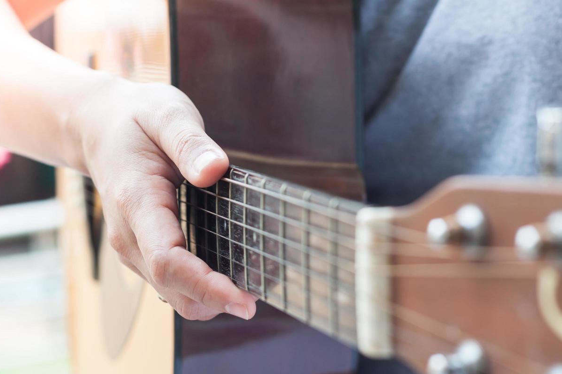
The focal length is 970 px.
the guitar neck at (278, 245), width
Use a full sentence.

The breadth of the guitar neck at (278, 245) is about 49 mm.

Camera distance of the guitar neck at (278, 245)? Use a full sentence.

Seen from the camera, the guitar neck at (278, 245) lies at a depth of 396 mm.

